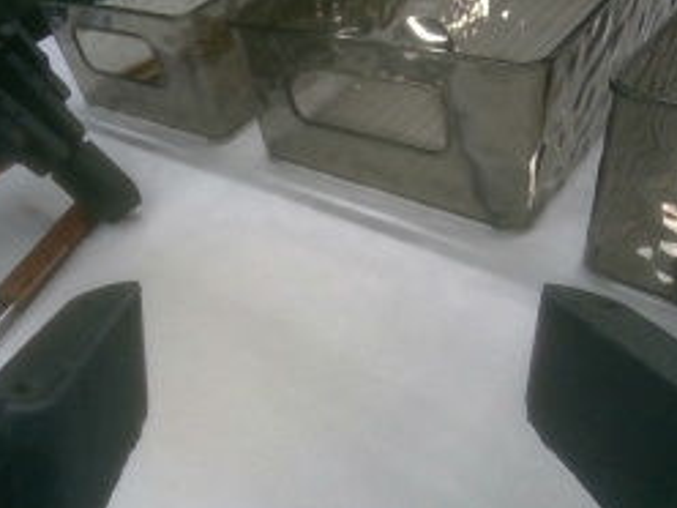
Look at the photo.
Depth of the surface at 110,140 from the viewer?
37.3 cm.

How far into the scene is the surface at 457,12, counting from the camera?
42.4 cm.

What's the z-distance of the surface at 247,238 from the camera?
28.4 cm.

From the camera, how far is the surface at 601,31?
24.0 cm.

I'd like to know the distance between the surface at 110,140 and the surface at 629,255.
30.2 cm.

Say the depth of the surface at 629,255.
22.0 cm.

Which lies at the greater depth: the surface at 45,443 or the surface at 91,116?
The surface at 91,116.

